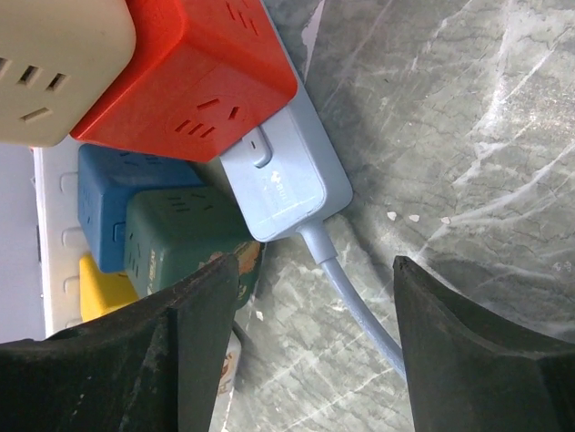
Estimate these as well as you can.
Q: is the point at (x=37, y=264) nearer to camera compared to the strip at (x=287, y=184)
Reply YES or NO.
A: NO
